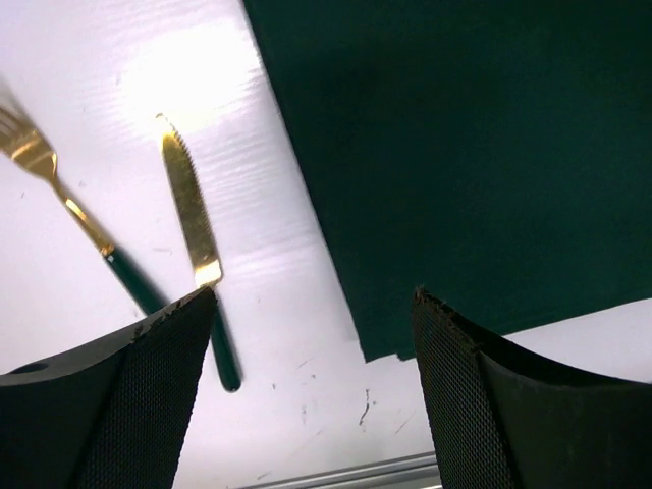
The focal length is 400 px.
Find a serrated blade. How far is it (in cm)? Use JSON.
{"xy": [191, 209], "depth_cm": 23.6}
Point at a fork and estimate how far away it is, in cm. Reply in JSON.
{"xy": [23, 143], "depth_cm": 21.5}
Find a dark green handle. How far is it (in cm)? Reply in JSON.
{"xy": [148, 297], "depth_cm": 25.9}
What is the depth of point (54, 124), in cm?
21.3
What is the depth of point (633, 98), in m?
0.204
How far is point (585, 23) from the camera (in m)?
0.188
